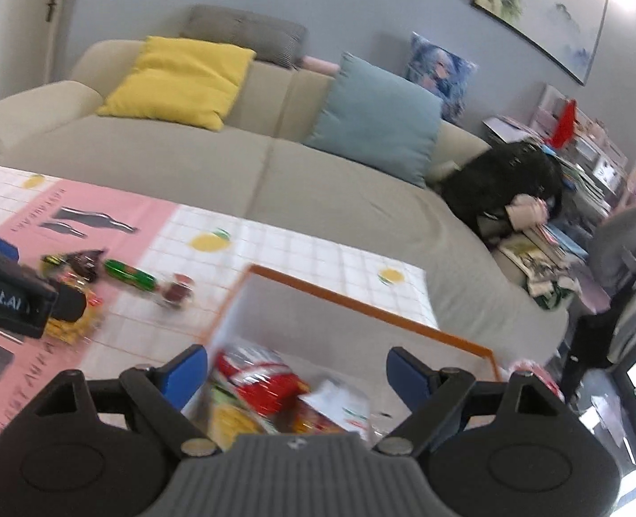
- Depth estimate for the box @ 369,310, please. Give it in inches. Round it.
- 13 inches
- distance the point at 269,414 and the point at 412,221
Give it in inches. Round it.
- 27 inches
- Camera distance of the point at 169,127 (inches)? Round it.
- 34 inches
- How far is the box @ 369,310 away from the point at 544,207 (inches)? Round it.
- 34 inches
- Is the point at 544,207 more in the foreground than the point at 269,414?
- Nope
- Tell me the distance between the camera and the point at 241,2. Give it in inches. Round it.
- 43 inches
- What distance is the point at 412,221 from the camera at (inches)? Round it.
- 33 inches
